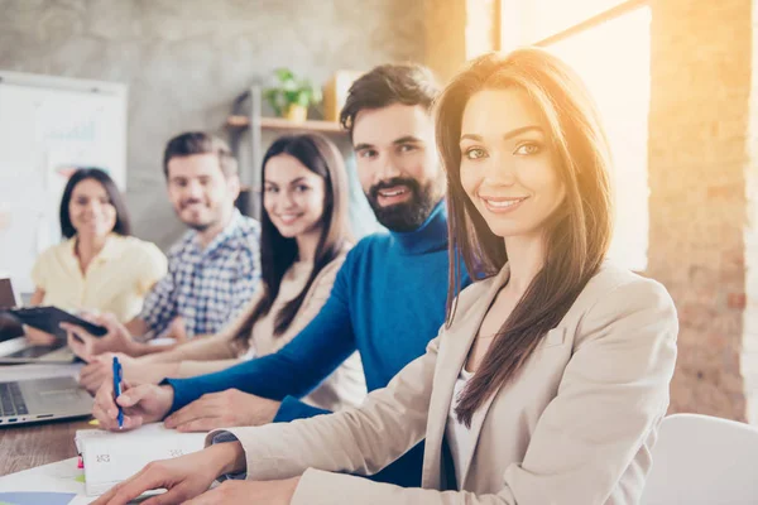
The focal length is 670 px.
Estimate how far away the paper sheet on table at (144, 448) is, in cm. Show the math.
Edges: (76, 447), (207, 434)
Actual size ≈ 21.8 cm
Apparent size = sqrt((207 - 76)^2 + (447 - 434)^2) = 132 px
Depth = focal length * actual size / apparent size = 670 * 21.8 / 132 = 110.7 cm
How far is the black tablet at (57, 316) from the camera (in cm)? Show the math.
Edges: (6, 310), (107, 332)
Actual size ≈ 33.0 cm
Apparent size = sqrt((107 - 6)^2 + (332 - 310)^2) = 103 px
Depth = focal length * actual size / apparent size = 670 * 33.0 / 103 = 214.7 cm
